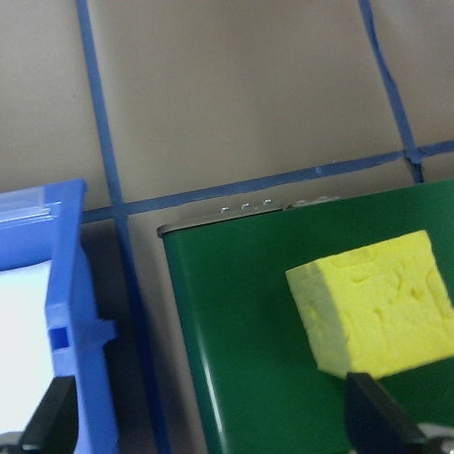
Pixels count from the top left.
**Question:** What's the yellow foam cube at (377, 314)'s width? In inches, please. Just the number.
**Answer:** 2.9

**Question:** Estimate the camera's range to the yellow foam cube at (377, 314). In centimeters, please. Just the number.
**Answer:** 21.5

